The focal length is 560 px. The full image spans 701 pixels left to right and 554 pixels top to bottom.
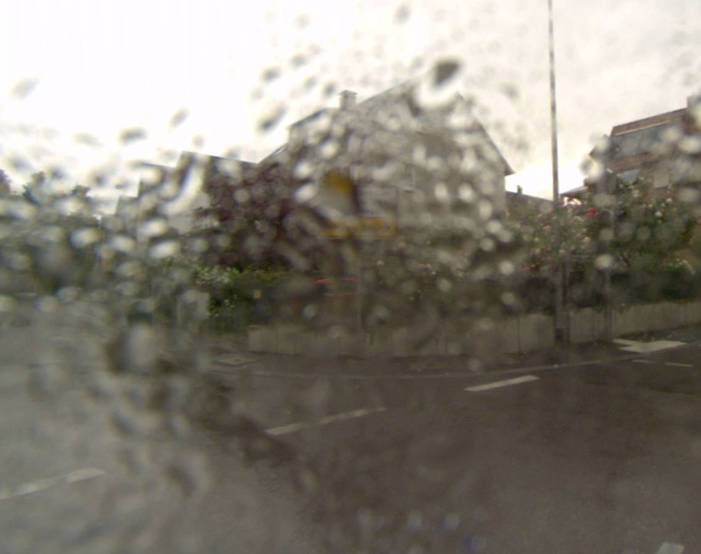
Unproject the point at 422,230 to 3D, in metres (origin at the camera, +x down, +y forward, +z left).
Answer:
(-1.74, 20.73, -2.92)

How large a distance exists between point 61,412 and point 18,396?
5.08ft

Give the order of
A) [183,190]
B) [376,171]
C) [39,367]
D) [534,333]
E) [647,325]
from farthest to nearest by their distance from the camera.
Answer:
[183,190] → [376,171] → [647,325] → [39,367] → [534,333]

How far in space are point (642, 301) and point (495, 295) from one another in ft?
15.8

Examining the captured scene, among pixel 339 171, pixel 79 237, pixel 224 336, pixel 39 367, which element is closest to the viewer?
pixel 39 367

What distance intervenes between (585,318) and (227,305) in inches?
384

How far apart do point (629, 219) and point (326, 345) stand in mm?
7966

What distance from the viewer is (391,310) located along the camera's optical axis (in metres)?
10.6

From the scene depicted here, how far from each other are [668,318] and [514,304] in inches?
248

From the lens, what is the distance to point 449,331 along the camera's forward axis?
10.3 metres

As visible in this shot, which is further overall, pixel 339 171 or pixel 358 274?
pixel 339 171

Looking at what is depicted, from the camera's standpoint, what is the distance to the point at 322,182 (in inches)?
1059

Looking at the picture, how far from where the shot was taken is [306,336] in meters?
11.0

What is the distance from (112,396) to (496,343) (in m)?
6.48

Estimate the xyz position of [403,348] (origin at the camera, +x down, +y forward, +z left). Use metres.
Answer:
(1.34, 10.33, -1.09)

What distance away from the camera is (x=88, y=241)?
202 feet

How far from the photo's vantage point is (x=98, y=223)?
63301 millimetres

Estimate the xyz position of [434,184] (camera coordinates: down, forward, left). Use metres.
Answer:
(-4.16, 24.87, -4.01)

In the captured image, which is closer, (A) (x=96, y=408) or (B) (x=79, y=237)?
(A) (x=96, y=408)

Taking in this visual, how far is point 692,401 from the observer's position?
6.76 meters

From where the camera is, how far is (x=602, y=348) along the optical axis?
37.6ft

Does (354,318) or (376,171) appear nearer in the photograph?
(354,318)

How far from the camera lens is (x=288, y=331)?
11417 millimetres
